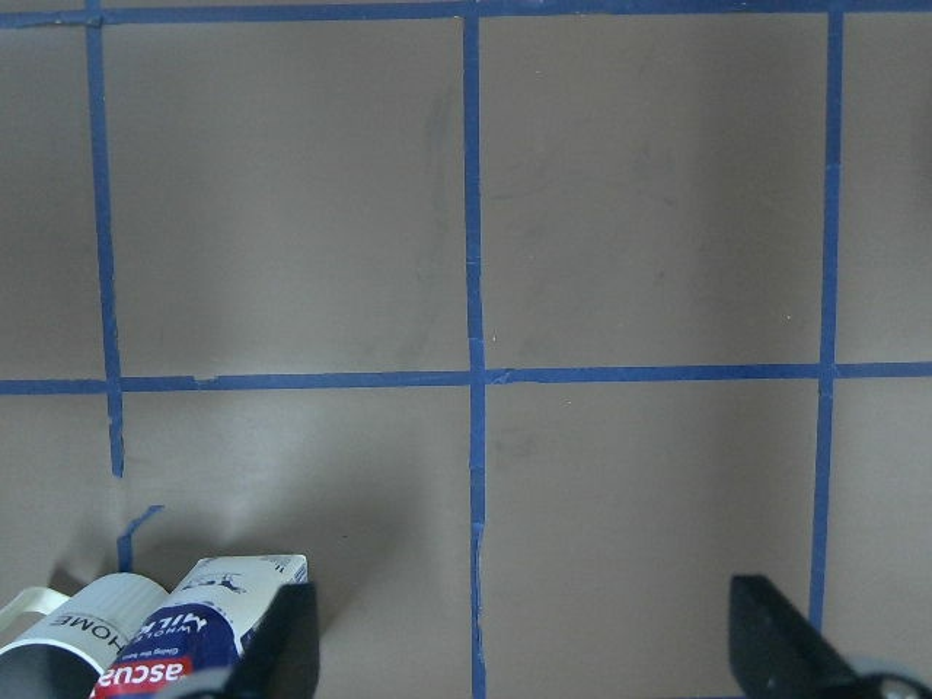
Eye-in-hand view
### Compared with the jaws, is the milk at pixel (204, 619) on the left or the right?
Left, that's it.

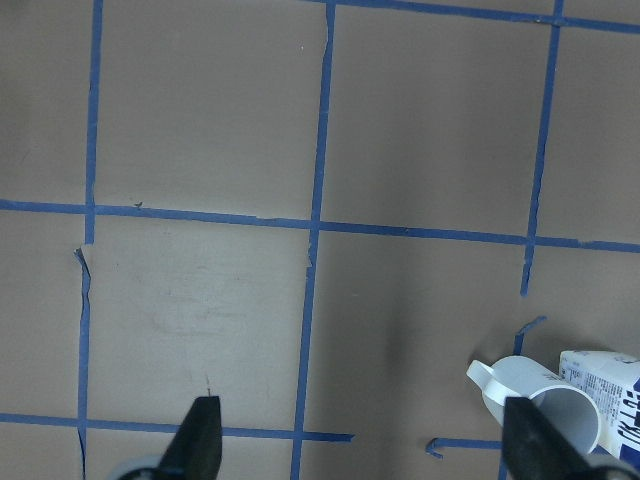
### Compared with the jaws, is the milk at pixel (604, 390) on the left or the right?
Right, that's it.

